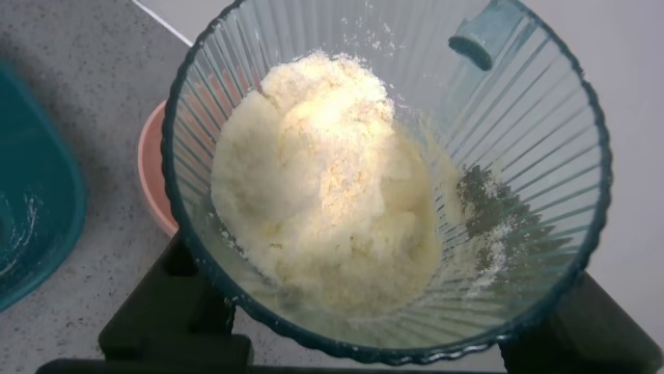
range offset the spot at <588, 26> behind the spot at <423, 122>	0.125 m
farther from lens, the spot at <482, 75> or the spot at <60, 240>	the spot at <60, 240>
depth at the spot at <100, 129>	0.286 m
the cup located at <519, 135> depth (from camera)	0.097 m
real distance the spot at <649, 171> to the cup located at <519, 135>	0.286 m
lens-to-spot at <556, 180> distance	0.088 m
